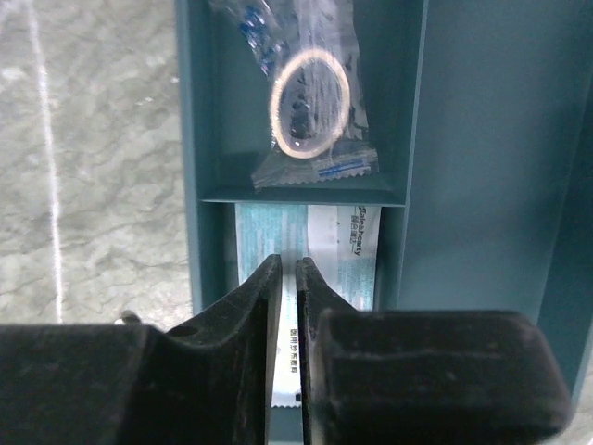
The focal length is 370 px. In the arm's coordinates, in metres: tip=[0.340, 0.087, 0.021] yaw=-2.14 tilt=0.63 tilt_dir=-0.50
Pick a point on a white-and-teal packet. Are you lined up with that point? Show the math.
White-and-teal packet: pixel (345, 249)
Spot straight below the gripper: (296, 257)
Gap right in the image ≈ 0.020 m
Gap up in the image ≈ 0.004 m
Image right, in the arm's axes = (cos(yaw), sin(yaw)) = (cos(-2.14), sin(-2.14)) = (-0.539, -0.842)
Image up, in the arm's axes = (-sin(yaw), cos(yaw)) = (0.842, -0.539)
Move = gap right × image right + gap up × image up = 0.020 × (-0.539, -0.842) + 0.004 × (0.842, -0.539) = (-0.007, -0.019) m
New position = tip + move = (0.340, 0.087) + (-0.007, -0.019) = (0.333, 0.068) m
Distance to move = √((-0.007)² + (-0.019)²) = 0.02025 m
Lined up (within 0.02 m)? 0.02025 ≥ 0.02, so no
